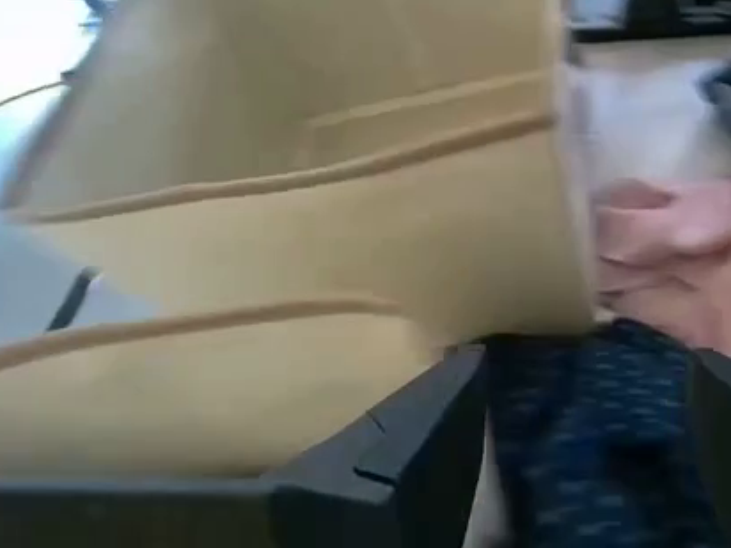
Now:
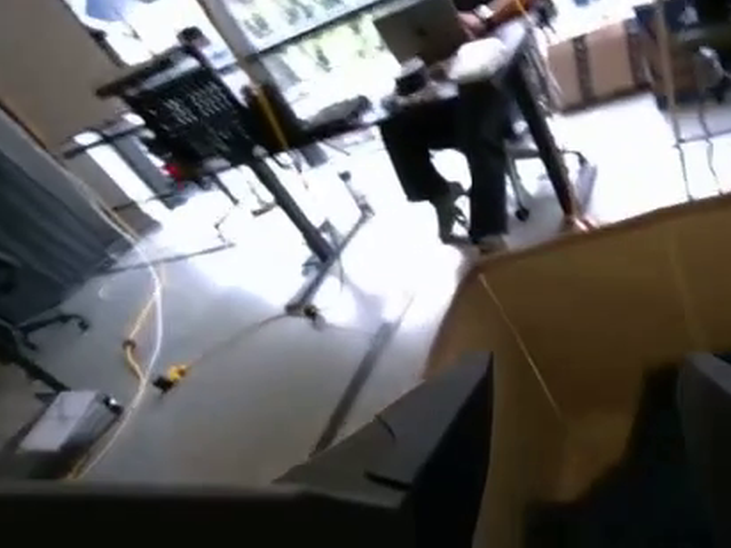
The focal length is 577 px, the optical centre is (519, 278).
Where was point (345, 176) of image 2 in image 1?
out of view
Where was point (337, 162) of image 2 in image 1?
out of view
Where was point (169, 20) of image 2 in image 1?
out of view
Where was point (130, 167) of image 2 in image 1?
out of view
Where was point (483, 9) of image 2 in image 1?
out of view
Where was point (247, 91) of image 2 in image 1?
out of view
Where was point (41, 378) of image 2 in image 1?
out of view
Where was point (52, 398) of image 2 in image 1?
out of view
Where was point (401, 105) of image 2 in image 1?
out of view
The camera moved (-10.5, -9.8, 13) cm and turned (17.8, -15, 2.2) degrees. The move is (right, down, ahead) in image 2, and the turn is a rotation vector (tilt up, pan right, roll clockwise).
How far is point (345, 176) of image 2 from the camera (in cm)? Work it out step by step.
Match in image 1: out of view, so can't triangulate
Depth by eye ≈ 355.4 cm
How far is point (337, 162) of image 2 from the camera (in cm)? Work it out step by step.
Match in image 1: out of view, so can't triangulate
Depth by eye ≈ 362.0 cm
